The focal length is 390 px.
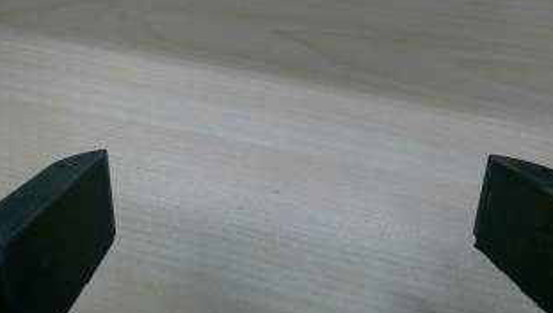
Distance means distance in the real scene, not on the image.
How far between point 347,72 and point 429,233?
10.6 centimetres

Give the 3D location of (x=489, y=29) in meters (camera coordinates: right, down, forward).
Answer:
(0.141, -0.084, 0.258)

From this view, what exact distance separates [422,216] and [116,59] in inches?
7.68

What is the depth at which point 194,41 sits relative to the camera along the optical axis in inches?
9.67

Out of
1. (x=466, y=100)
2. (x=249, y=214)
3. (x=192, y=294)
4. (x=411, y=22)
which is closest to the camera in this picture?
(x=192, y=294)

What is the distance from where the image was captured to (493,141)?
0.200m

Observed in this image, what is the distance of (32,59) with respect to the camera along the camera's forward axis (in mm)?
233

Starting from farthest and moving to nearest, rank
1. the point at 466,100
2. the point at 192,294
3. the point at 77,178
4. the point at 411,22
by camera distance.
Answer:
the point at 411,22 → the point at 466,100 → the point at 192,294 → the point at 77,178

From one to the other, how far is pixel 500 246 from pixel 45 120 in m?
0.213

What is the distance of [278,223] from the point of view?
0.170 m

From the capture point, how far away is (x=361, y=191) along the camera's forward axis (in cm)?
18.1

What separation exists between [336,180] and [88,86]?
0.500 ft

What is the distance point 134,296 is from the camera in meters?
0.150

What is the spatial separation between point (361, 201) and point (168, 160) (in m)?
0.094

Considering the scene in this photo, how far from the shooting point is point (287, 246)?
164mm

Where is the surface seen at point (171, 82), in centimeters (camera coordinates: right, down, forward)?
(-6.2, -4.3, 22.2)

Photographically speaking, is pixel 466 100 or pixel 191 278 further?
pixel 466 100

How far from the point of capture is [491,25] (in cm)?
26.0

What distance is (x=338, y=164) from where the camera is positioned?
0.189 metres

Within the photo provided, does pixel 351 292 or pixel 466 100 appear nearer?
pixel 351 292

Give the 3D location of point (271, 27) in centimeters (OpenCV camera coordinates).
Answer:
(-0.4, -8.7, 25.5)

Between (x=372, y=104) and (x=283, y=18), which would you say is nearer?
(x=372, y=104)

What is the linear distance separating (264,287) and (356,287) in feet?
0.118
